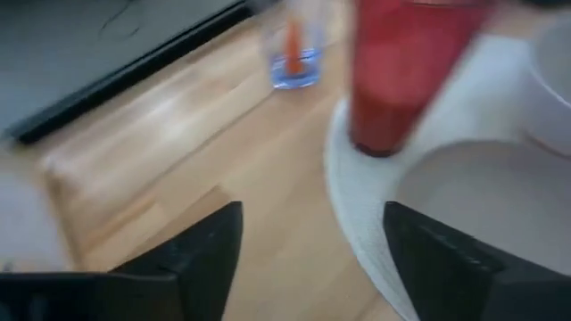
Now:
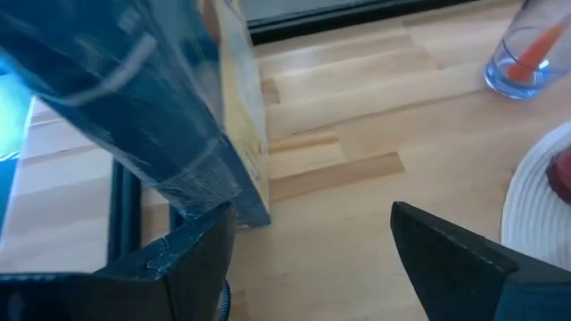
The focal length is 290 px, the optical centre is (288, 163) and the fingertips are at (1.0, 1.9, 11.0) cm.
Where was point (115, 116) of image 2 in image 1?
out of view
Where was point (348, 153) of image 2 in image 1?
[170, 210]
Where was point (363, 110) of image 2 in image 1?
[173, 158]
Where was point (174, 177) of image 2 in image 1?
out of view
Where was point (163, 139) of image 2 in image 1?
out of view
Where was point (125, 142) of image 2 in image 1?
out of view
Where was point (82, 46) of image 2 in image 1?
out of view
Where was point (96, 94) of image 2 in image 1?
out of view
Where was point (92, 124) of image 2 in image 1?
out of view
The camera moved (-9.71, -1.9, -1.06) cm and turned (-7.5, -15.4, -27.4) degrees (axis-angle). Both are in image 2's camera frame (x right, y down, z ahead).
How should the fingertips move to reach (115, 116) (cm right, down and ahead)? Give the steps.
Match in image 1: out of view, so can't triangulate
Depth ≈ 11.3 cm
Right of the camera = (x − centre x) × depth / focal length = (115 − 288) × 11.3 / 290 = -6.7 cm
Down from the camera = (y − centre y) × depth / focal length = (116 − 163) × 11.3 / 290 = -1.8 cm
Offset = (right, down, depth) − fingertips = (-6.7, -1.8, 11.3) − (1.0, 1.9, 11.0) = (-7.7, -3.7, 0.3) cm
Is that point where the fingertips would close? no
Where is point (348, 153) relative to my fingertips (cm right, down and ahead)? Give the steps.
Match in image 1: (170, 210)
Lens distortion: small
Without the rotation = (170, 210) rotated by (7.5, 15.4, 27.4) degrees = (252, 133)
Parallax in x = 252 − 348 = -96 px
Pixels from centre = 252 − 288 = -36 px
Depth = (focal length × move right − pixels from centre × move ahead) / parallax = (290 × (-9.71) − (-36) × (-1.06)) / (-96) = (-2815.9 − 38.16) / (-96) = -2854.06 / (-96) = 29.7 cm
Right of the camera = (x − centre x) × depth / focal length = (348 − 288) × 29.7 / 290 = 6.1 cm
Down from the camera = (y − centre y) × depth / focal length = (153 − 163) × 29.7 / 290 = -1.0 cm
Offset = (right, down, depth) − fingertips = (6.1, -1.0, 29.7) − (1.0, 1.9, 11.0) = (5.1, -2.9, 18.7) cm
Is that point where the fingertips would close? no
